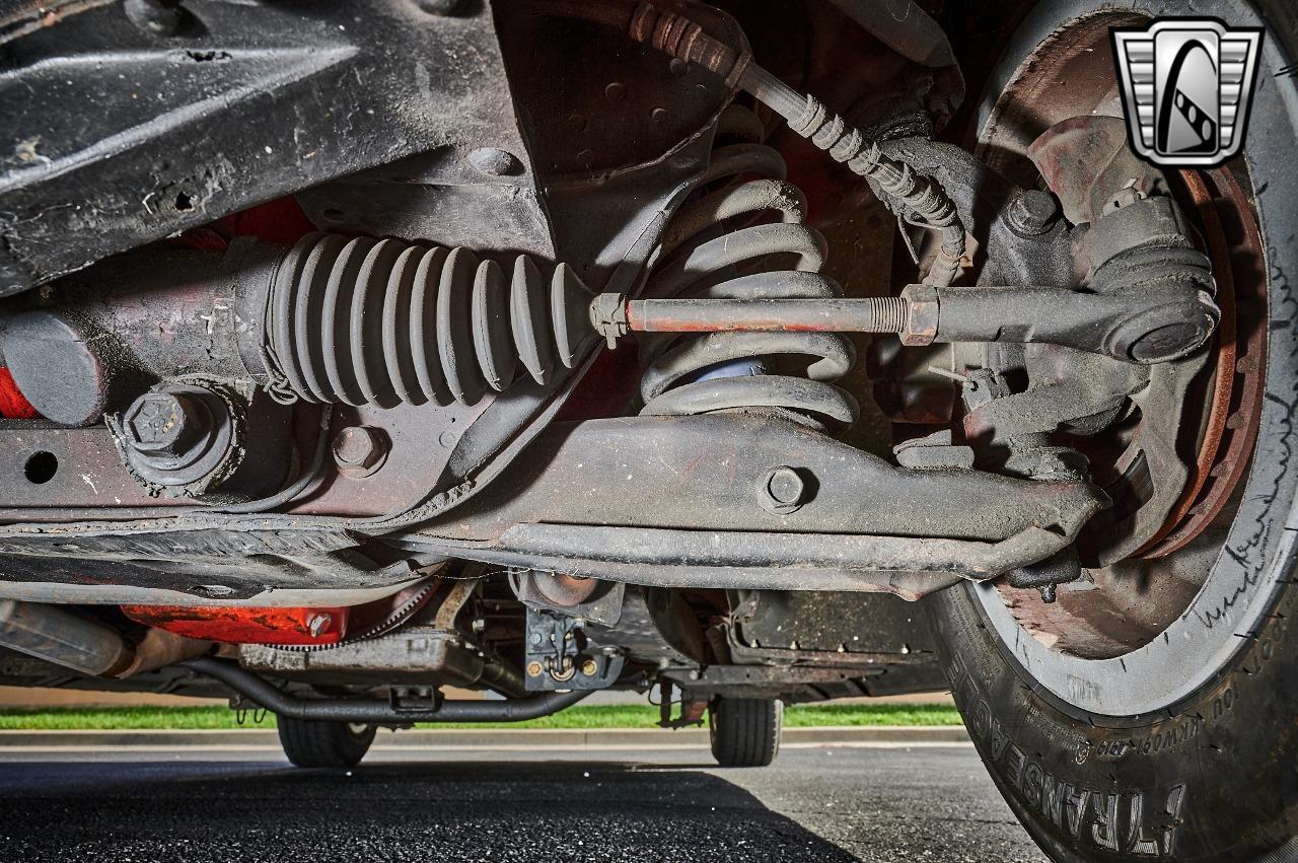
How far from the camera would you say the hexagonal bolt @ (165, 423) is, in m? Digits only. 0.485
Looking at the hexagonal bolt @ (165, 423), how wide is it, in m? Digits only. 0.033
